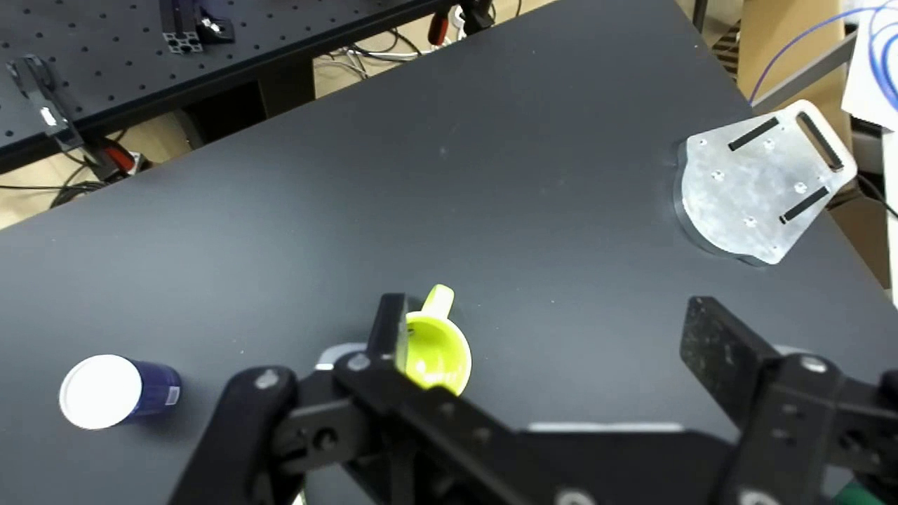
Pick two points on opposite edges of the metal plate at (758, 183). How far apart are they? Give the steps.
True span ≈ 17.9 cm
Edge pixels: (707, 131), (811, 222)
Apparent span = √((811 − 707)² + (222 − 131)²) = 138 px
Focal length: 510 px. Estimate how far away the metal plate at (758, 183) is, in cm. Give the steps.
Distance = focal length × true span / apparent span = 510 × 17.9 / 138 = 66.2 cm
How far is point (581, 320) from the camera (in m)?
0.581
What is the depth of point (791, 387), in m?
0.101
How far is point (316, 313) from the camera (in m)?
0.521
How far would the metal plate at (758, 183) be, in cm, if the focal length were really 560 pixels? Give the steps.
Distance = focal length × true span / apparent span = 560 × 17.9 / 138 = 72.6 cm
